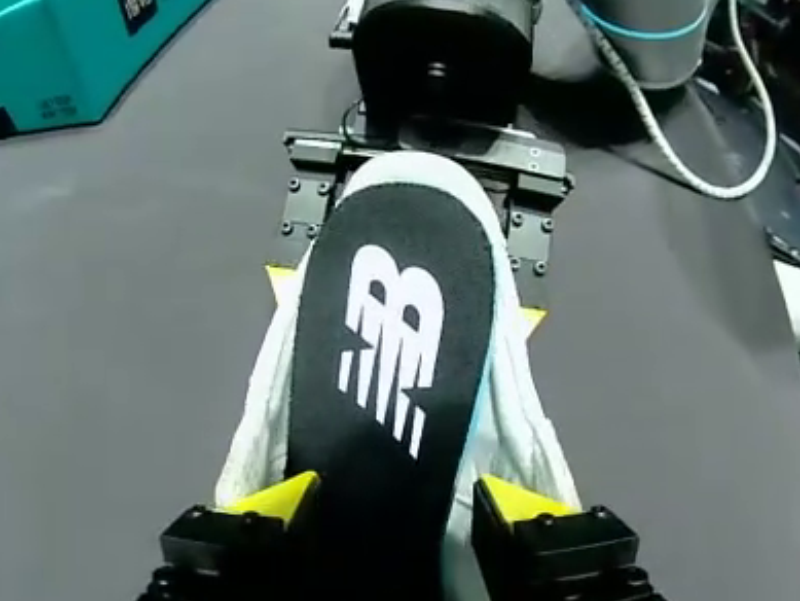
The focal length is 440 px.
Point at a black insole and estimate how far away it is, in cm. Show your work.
Location: (395, 315)
Edges: (291, 419), (465, 441)
Span in the image = √((465 − 291)² + (441 − 419)²) = 175 px
Real span ≈ 5.0 cm
Distance = focal length × real span / span in the image = 440 × 5.0 / 175 = 12.6 cm
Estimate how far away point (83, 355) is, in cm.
20.2
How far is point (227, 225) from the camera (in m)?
0.248
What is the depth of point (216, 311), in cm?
22.4
